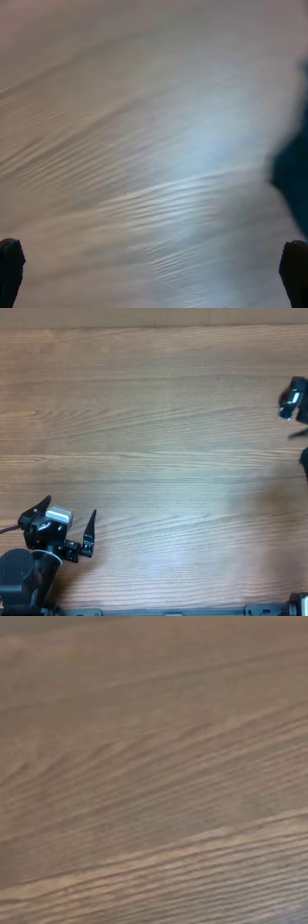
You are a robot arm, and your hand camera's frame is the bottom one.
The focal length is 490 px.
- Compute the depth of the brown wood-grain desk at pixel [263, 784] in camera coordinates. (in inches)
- The depth is 13.1 inches.
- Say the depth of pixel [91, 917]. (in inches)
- Estimated at 11.0 inches.
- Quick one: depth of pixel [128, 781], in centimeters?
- Depth: 36.4 centimeters.
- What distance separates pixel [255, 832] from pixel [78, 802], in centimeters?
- Approximately 12.9 centimeters.
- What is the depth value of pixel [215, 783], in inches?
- I'd say 13.6 inches.
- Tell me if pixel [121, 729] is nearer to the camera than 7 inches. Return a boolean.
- False
